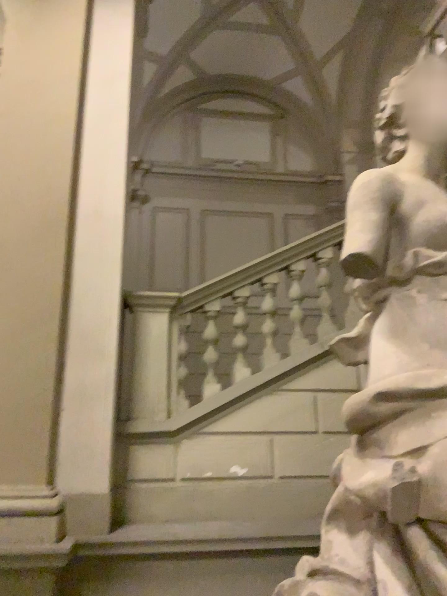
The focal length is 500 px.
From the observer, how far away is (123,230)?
360cm

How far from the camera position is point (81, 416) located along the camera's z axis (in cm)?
305

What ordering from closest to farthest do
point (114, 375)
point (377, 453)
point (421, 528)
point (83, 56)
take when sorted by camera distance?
point (421, 528)
point (377, 453)
point (114, 375)
point (83, 56)

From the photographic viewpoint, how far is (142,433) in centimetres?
340

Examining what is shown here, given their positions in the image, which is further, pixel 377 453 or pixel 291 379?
pixel 291 379

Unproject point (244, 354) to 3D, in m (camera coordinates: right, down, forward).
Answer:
(0.16, 0.47, 3.73)

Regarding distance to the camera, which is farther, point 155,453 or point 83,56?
point 83,56

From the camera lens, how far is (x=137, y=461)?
3.36 meters

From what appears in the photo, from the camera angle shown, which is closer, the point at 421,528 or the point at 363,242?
the point at 421,528

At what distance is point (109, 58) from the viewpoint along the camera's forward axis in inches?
147

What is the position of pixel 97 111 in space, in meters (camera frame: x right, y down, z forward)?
(-0.91, -1.31, 3.63)

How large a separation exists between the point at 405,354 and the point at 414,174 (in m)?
0.93

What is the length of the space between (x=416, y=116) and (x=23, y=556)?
299 cm

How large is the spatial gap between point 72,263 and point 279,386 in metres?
1.69

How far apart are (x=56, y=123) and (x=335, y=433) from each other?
2.93 meters

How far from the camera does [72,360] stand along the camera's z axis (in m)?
3.13

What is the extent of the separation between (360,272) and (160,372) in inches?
71.7

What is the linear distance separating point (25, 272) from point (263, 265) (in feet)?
5.64

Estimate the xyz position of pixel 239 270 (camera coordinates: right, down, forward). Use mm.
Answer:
(133, -167, 3842)

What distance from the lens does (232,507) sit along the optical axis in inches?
131

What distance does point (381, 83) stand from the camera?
254 cm

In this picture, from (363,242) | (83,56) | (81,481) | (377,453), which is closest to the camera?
(377,453)

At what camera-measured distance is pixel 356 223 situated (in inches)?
91.0
